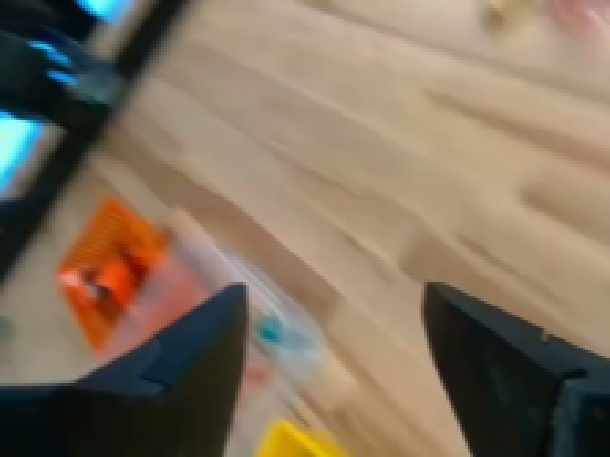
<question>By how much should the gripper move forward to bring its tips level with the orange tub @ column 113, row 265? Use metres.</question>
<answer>0.285 m</answer>
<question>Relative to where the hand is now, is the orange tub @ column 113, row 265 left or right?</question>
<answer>left</answer>
